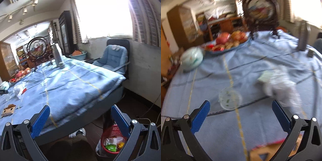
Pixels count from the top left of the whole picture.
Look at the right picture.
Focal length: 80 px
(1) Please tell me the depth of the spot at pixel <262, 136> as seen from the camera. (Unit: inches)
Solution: 4.7 inches
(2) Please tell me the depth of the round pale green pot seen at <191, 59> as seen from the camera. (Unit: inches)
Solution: 11.5 inches
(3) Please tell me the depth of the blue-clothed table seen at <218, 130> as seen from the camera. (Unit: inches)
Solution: 5.5 inches
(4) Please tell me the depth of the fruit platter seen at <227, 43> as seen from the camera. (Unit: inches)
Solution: 15.8 inches
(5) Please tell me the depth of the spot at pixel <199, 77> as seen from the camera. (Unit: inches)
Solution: 10.9 inches
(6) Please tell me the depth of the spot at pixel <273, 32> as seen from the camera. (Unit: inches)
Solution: 19.6 inches
